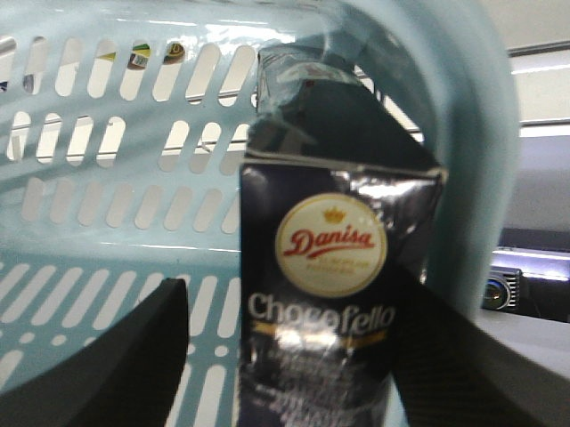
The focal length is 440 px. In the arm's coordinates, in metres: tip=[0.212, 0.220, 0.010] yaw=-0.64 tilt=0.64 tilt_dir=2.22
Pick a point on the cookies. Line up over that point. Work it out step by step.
Cookies: at (329, 294)
Going straight down, the gripper lands at: (286, 312)
Error right in the picture ≈ 0.022 m
Error up in the picture ≈ 0.017 m
Picture right, in the arm's axes = (cos(yaw), sin(yaw)) = (cos(-0.64), sin(-0.64)) = (0.802, -0.597)
Picture up, in the arm's axes = (-sin(yaw), cos(yaw)) = (0.597, 0.802)
Move = error right × picture right + error up × picture up = 0.022 × (0.802, -0.597) + 0.017 × (0.597, 0.802) = (0.028, 0.001) m
Goal = tip + move = (0.212, 0.220) + (0.028, 0.001) = (0.240, 0.221) m
Distance to move = √(0.028² + 0.001²) = 0.028 m
Lined up already (within 0.02 m)? 0.028 ≥ 0.02, so no
